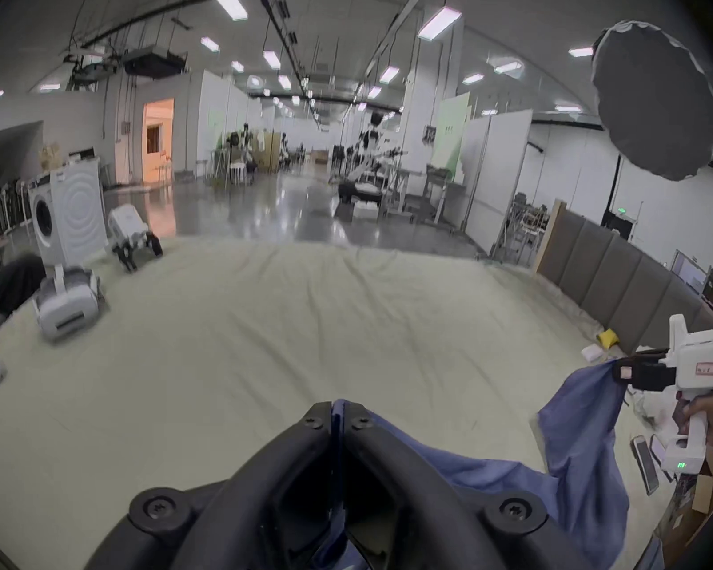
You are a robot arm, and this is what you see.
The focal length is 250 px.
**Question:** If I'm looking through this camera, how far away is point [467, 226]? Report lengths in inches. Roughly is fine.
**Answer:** About 129 in

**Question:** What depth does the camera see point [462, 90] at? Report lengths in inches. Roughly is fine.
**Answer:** About 210 in

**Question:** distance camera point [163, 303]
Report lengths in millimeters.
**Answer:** About 449 mm

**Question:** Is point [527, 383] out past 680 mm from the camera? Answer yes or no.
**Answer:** No

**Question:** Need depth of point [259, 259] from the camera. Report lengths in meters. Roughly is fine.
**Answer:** About 0.70 m

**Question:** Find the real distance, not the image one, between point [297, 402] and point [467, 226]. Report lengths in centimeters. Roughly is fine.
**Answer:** About 352 cm

